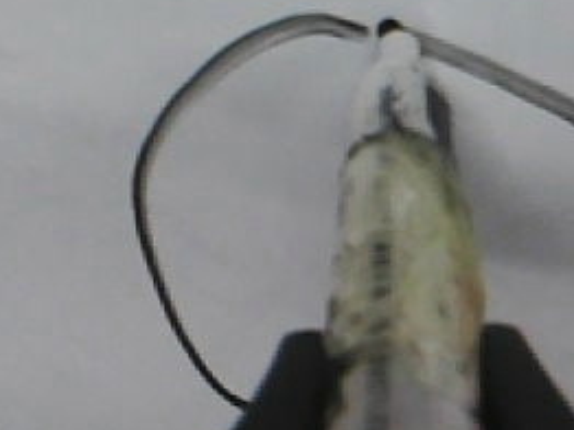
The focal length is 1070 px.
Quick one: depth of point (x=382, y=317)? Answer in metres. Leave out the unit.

0.100

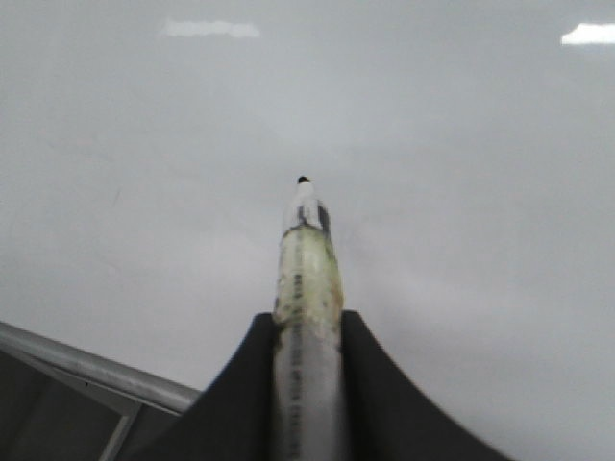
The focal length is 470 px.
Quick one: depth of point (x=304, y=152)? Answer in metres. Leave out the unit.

0.222

